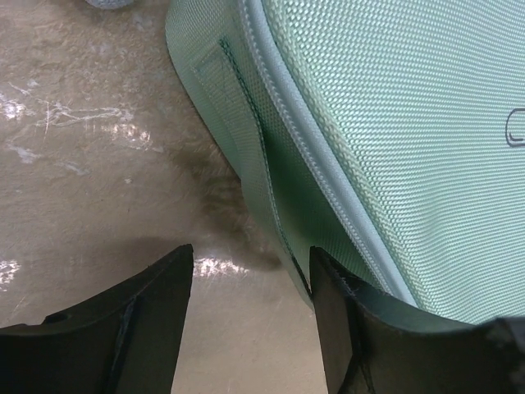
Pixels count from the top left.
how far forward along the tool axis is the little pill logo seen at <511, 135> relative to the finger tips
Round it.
3cm
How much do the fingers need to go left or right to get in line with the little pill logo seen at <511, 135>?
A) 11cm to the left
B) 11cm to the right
B) 11cm to the right
